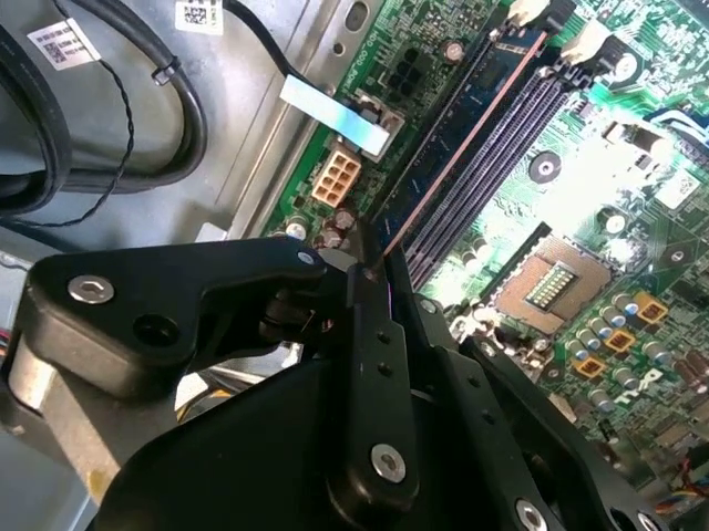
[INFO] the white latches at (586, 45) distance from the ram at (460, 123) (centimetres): 4.1
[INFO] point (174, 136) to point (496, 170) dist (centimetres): 12.1
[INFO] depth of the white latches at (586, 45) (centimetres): 12.6
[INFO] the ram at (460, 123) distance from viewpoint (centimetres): 13.7
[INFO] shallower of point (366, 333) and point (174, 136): point (366, 333)
